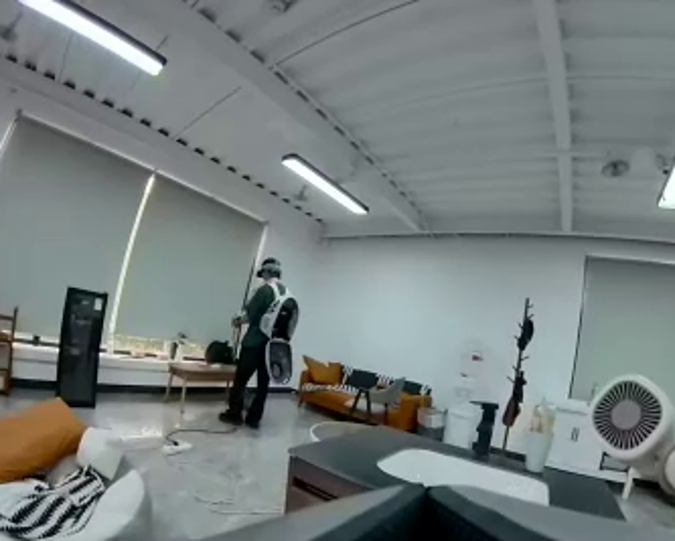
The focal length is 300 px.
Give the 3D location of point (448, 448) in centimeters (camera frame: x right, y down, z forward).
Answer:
(35.6, 60.1, 86.2)

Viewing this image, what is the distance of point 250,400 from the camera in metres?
3.576

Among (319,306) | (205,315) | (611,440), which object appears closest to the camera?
(611,440)

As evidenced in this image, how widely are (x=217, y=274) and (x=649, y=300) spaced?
552.5 centimetres

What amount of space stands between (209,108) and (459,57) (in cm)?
232.0

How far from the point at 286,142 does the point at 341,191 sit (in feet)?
2.585

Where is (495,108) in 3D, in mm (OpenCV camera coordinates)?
(1088, -1273, 2026)

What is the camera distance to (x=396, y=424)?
9.843 ft

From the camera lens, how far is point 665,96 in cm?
116.1

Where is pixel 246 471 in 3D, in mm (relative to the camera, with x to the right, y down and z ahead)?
(-748, 1412, 1977)

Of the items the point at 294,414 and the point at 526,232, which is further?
the point at 294,414

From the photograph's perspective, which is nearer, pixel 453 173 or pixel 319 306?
pixel 453 173

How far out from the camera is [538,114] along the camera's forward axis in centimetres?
188.8

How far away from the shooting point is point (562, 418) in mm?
2089

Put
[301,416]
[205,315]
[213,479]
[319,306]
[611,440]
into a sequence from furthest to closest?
[319,306] > [205,315] > [301,416] > [213,479] > [611,440]

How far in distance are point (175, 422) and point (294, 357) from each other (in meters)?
2.722

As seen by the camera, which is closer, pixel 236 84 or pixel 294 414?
pixel 236 84

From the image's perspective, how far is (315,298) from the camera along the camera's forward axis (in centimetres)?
533.8

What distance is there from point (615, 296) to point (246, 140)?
4.490 meters

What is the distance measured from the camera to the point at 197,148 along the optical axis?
3.827m

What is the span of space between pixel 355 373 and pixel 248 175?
3.143 metres

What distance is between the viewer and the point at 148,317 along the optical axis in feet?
12.345

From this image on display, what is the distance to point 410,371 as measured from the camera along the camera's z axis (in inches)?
150.36
